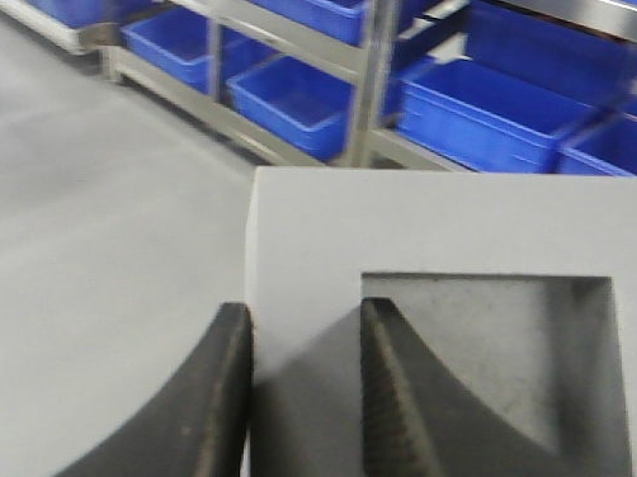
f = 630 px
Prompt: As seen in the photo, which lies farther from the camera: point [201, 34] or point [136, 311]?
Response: Point [201, 34]

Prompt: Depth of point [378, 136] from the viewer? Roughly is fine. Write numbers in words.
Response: One hundred seventy-four centimetres

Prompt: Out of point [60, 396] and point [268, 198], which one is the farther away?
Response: Point [60, 396]

